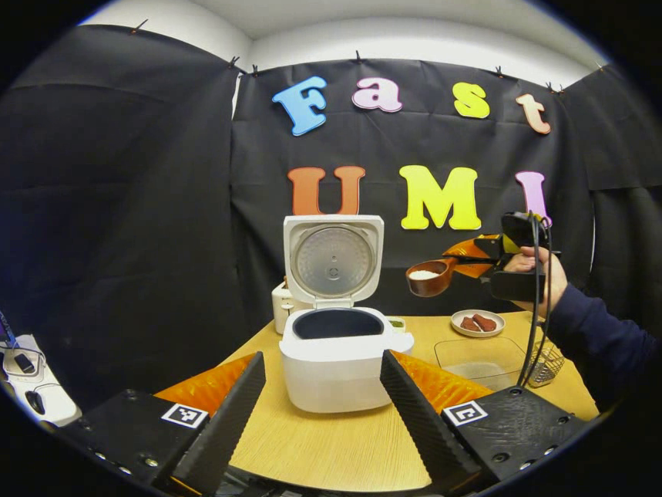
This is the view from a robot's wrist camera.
- Which is nearer in depth, point x=297, y=261 or point x=341, y=101?
- point x=297, y=261
- Which is nearer in depth, point x=458, y=191 or point x=308, y=394?
- point x=308, y=394
- Which is nearer in depth, point x=348, y=195 or point x=135, y=322?
- point x=135, y=322
- What depth would a depth sensor at the camera report for point x=304, y=234? Answer in inches.
- 21.4 inches
